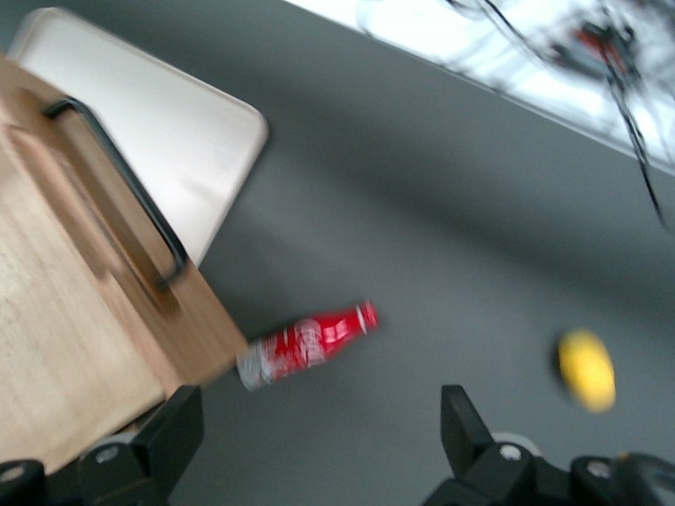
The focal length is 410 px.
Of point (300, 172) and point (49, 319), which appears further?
point (300, 172)

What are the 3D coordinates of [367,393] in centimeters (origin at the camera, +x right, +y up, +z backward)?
(3.4, -19.0, -55.1)

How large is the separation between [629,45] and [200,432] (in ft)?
2.175

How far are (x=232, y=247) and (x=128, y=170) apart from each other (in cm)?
29.7

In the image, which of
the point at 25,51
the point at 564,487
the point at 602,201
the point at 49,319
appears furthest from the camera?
the point at 25,51

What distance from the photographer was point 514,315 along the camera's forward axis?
21.19 inches

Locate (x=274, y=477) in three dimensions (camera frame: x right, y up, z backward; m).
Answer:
(-0.094, -0.310, -0.560)

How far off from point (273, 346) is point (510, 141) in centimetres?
41.3

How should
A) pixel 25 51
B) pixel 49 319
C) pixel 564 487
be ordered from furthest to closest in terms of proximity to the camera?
pixel 25 51 > pixel 49 319 > pixel 564 487

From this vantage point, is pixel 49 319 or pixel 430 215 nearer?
pixel 49 319

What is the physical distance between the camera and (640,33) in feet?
1.719

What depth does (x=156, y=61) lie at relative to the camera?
22.24 inches

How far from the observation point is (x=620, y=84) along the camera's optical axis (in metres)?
0.527

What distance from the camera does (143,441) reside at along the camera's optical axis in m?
0.107

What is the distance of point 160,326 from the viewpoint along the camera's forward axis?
9.58 inches

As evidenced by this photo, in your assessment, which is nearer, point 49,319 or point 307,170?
point 49,319

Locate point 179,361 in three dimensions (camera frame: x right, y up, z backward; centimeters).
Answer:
(-9.6, -6.4, -24.0)

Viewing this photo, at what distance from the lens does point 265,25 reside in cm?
55.6

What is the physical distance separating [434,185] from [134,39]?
466 millimetres

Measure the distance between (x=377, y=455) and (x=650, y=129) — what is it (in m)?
0.566

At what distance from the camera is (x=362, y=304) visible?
54.9cm

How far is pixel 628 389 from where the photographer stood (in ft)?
1.738

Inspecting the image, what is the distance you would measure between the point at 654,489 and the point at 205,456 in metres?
0.597
